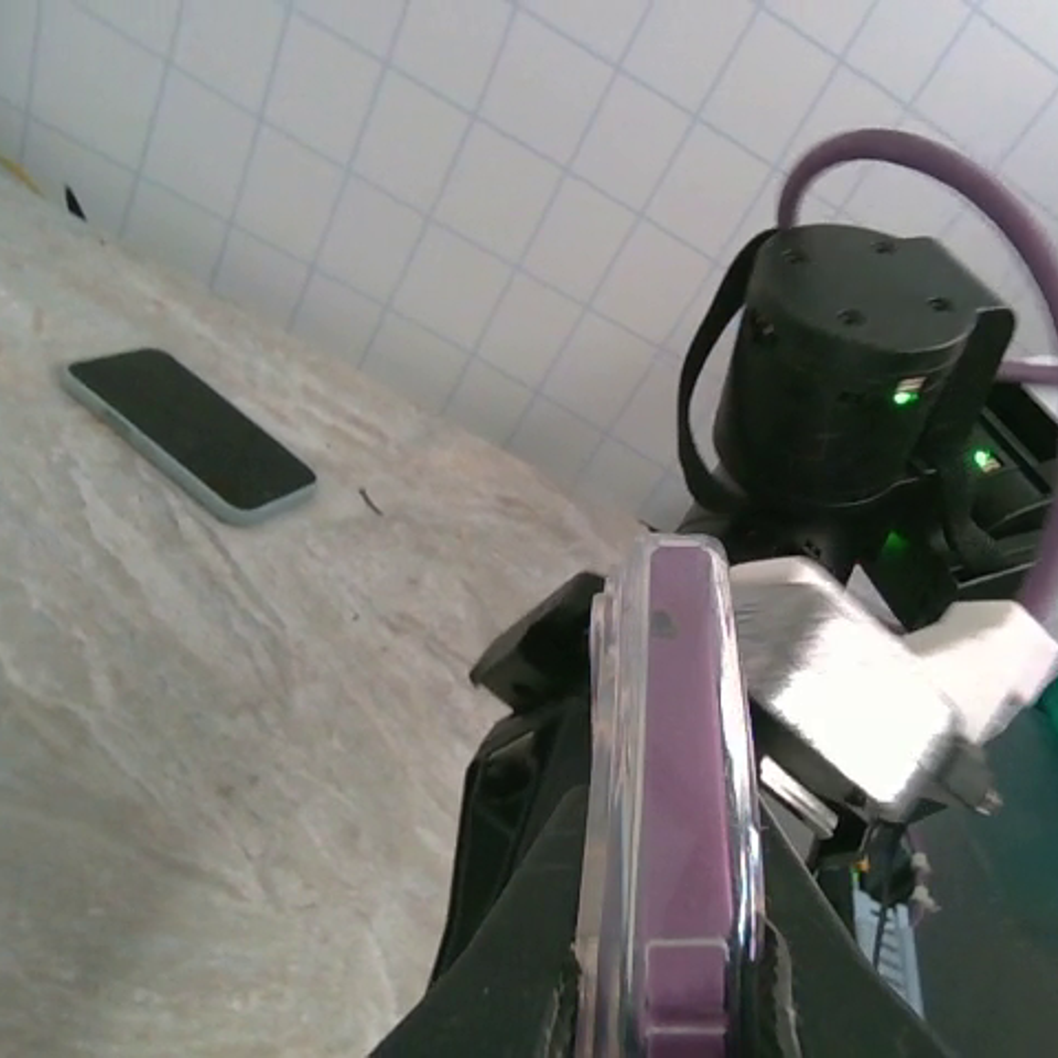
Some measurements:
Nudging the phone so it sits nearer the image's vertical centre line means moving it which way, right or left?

Right

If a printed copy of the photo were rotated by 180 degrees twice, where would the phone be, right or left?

Left

